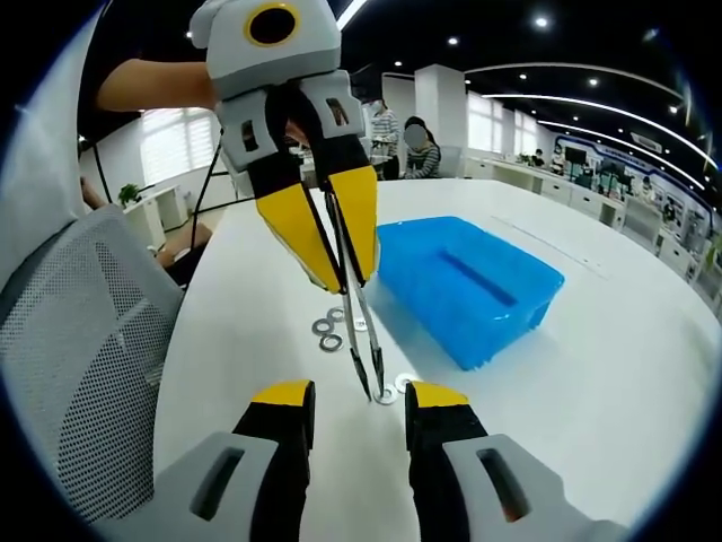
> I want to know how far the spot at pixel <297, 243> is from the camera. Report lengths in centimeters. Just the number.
10
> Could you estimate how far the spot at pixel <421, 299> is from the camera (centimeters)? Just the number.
18
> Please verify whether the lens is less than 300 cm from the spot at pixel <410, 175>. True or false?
True
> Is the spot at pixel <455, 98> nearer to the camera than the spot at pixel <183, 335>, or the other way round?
spot at pixel <183, 335>
